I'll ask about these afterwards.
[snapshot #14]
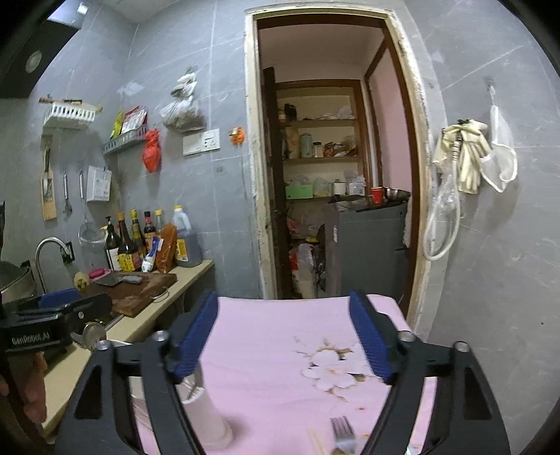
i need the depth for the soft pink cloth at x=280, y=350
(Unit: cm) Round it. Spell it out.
Thirty-seven centimetres

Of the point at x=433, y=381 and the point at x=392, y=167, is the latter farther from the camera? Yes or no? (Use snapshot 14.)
Yes

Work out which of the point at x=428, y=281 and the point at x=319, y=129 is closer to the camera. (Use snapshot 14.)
The point at x=428, y=281

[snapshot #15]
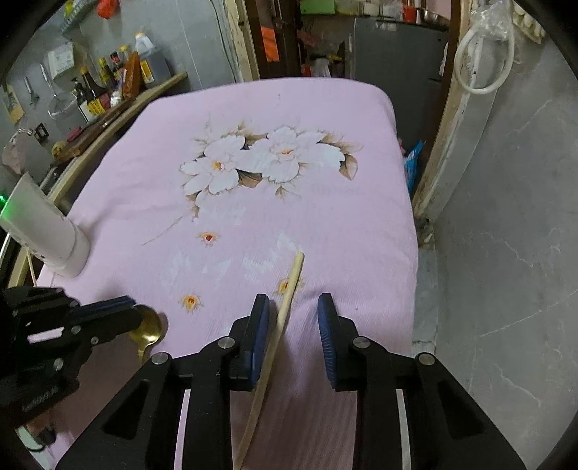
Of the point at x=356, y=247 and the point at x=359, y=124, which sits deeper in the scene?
The point at x=359, y=124

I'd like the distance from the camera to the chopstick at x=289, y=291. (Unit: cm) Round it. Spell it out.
Thirteen centimetres

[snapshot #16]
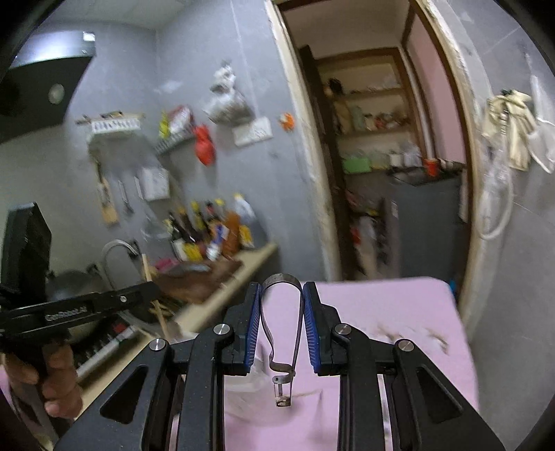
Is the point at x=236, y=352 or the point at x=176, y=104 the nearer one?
The point at x=236, y=352

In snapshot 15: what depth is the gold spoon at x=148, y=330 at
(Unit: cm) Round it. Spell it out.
Twelve centimetres

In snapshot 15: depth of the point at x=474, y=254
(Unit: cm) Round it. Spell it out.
Fifty-five centimetres

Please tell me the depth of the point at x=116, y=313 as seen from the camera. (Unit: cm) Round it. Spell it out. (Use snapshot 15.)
Ten centimetres

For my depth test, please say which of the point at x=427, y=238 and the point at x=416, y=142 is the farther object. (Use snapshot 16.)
The point at x=416, y=142

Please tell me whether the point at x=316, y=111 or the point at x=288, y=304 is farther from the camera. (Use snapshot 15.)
The point at x=316, y=111

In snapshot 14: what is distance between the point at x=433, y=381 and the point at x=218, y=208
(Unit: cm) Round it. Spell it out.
Eighty-eight centimetres

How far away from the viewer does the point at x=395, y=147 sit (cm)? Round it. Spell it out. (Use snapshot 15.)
Twenty centimetres

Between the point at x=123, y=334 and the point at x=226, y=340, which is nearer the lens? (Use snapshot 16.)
The point at x=226, y=340

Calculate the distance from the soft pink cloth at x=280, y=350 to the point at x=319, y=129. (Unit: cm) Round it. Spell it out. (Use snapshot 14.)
Two hundred eleven centimetres

